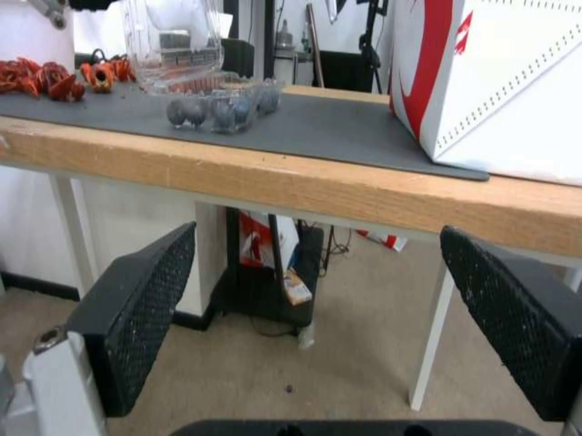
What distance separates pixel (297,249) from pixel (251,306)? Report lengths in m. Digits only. 0.405
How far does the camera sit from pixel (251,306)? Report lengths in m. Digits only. 1.220
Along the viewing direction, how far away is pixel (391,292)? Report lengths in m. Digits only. 1.497
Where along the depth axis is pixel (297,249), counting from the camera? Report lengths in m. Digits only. 1.539
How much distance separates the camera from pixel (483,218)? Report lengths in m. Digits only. 0.194
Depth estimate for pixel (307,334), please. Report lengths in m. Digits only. 1.174
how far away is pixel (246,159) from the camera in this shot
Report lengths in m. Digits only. 0.231
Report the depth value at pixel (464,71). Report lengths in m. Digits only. 0.226
